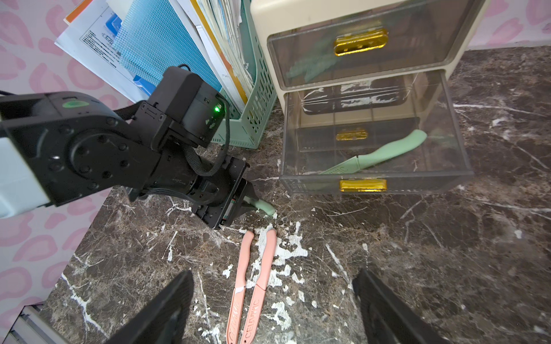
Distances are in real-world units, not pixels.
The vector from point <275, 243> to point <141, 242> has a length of 31cm.
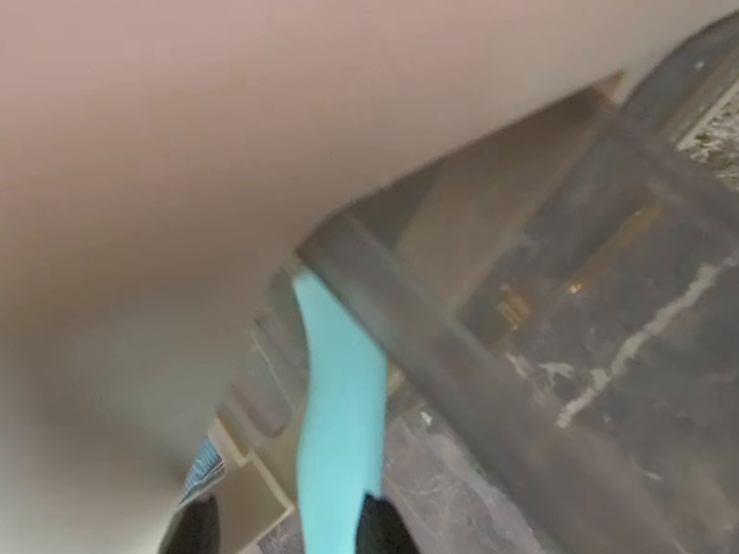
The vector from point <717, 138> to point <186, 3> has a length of 25cm.
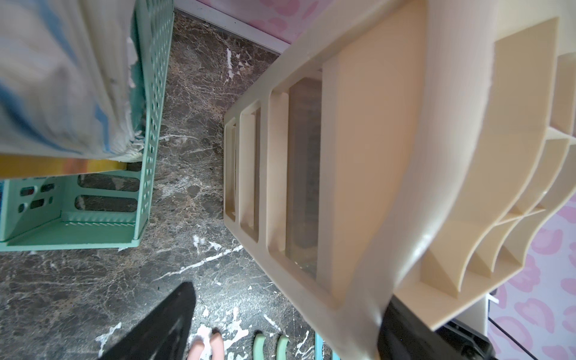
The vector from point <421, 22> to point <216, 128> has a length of 27cm.
